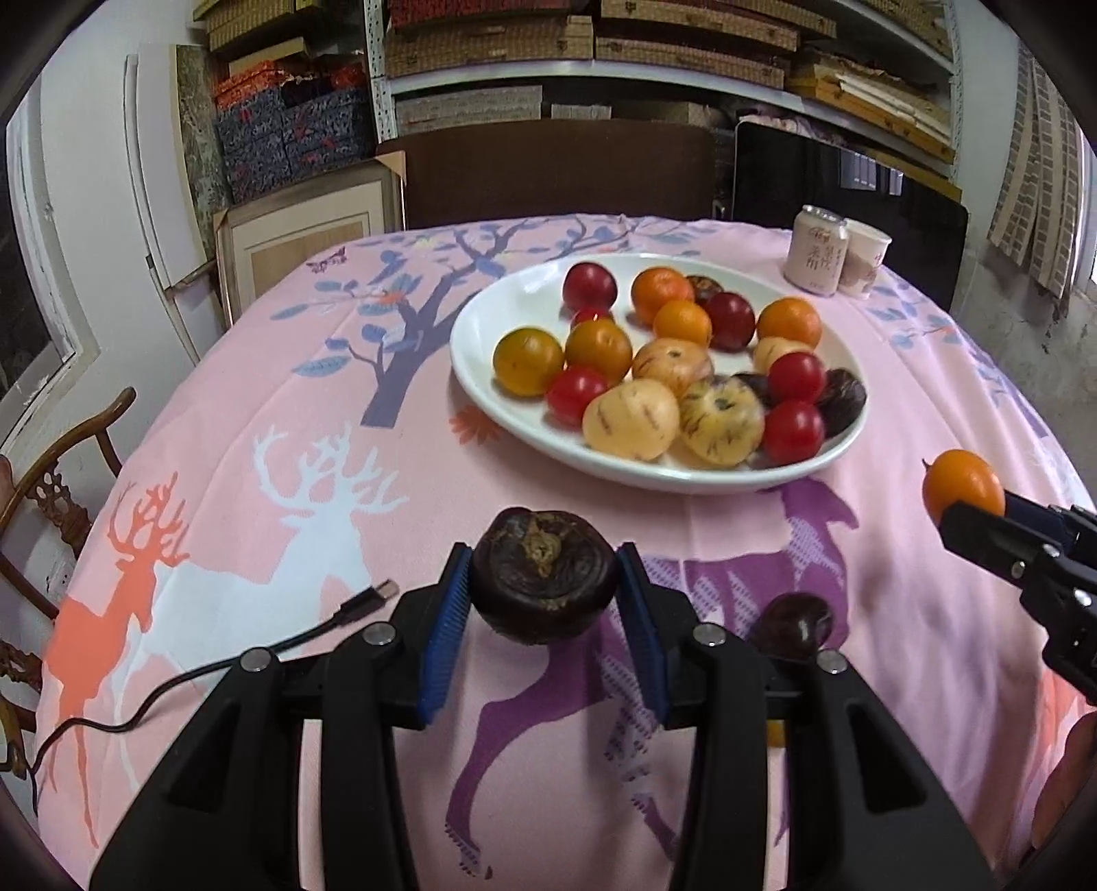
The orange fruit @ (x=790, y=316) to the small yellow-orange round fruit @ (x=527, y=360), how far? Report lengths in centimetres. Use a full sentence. Measured point to point, the orange fruit @ (x=790, y=316) and the small yellow-orange round fruit @ (x=527, y=360) are 17 centimetres apart.
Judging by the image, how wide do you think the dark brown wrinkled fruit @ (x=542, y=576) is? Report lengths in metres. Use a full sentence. In reality, the dark brown wrinkled fruit @ (x=542, y=576) is 0.04 metres wide.
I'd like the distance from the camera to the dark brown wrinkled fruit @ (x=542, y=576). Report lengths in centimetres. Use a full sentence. Along the camera's viewing axis, the dark brown wrinkled fruit @ (x=542, y=576) is 10 centimetres out.
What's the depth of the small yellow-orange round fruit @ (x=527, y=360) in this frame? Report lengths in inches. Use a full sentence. The estimated depth of the small yellow-orange round fruit @ (x=527, y=360) from the camera is 8 inches.
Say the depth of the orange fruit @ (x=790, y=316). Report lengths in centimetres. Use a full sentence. The range from the camera to the orange fruit @ (x=790, y=316) is 22 centimetres.
